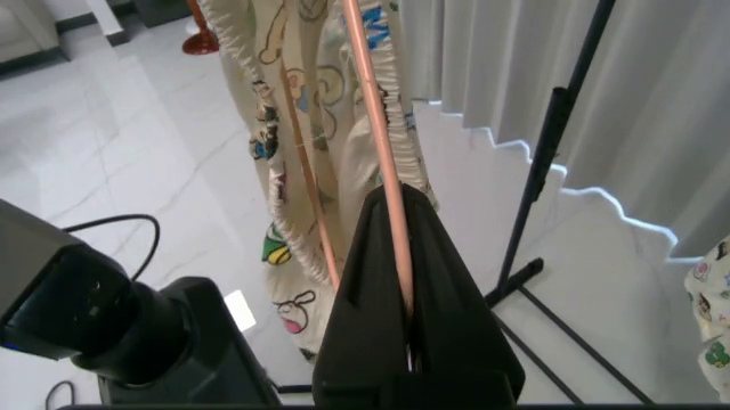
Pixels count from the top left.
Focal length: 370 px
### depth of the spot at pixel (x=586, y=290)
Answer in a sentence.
The distance from the camera to the spot at pixel (x=586, y=290) is 3.8 feet.

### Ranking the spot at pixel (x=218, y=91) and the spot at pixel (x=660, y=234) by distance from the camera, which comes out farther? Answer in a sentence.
Ranking the spot at pixel (x=218, y=91) and the spot at pixel (x=660, y=234) by depth, the farther comes out as the spot at pixel (x=218, y=91).

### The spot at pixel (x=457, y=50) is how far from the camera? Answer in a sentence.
The spot at pixel (x=457, y=50) lies at roughly 5.1 feet from the camera.

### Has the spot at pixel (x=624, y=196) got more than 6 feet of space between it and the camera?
no

